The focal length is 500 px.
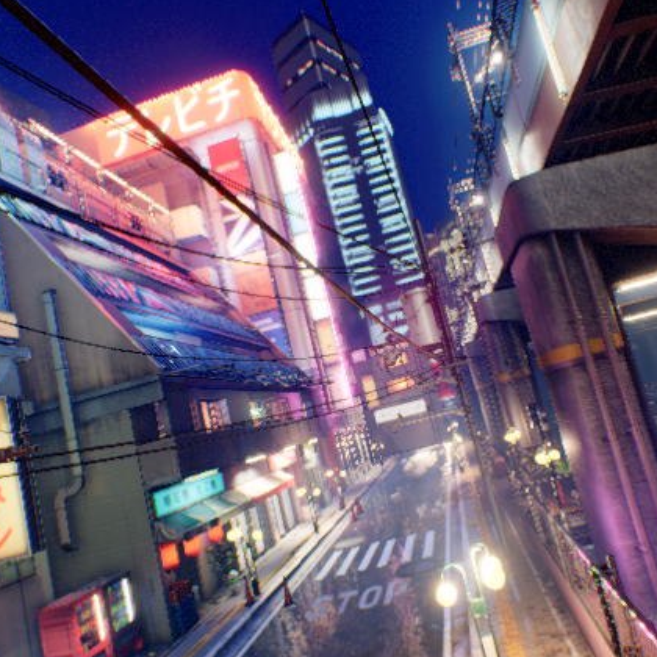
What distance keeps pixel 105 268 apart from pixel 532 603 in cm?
2067

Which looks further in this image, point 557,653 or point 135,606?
point 135,606

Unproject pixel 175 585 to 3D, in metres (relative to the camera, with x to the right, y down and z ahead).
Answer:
(-4.59, 7.87, 15.23)

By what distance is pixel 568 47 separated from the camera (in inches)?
338

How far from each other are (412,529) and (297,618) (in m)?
7.66

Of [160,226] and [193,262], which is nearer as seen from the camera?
[160,226]

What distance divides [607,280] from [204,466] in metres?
12.7

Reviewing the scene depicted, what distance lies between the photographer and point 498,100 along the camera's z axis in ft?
44.3

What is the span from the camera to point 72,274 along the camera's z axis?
1666cm

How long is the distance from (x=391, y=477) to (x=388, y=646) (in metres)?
27.5

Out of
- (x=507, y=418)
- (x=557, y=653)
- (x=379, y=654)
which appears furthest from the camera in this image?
(x=507, y=418)

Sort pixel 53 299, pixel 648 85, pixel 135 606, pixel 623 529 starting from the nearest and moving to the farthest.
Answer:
pixel 648 85
pixel 623 529
pixel 135 606
pixel 53 299

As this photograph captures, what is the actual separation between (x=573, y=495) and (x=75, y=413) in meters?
15.6

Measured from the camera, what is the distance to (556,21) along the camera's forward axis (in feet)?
29.0

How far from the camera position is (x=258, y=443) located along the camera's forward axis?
797 inches

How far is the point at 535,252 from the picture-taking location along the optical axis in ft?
39.5

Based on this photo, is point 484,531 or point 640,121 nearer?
point 640,121

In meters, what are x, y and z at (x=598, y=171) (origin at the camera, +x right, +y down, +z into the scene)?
(6.33, -3.65, 11.43)

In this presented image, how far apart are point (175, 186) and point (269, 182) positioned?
747 cm

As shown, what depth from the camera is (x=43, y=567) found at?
1275cm

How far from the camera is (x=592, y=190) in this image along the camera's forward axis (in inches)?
449

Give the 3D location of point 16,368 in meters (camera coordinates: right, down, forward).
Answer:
(-8.16, 1.11, 13.92)

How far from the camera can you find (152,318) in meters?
19.8
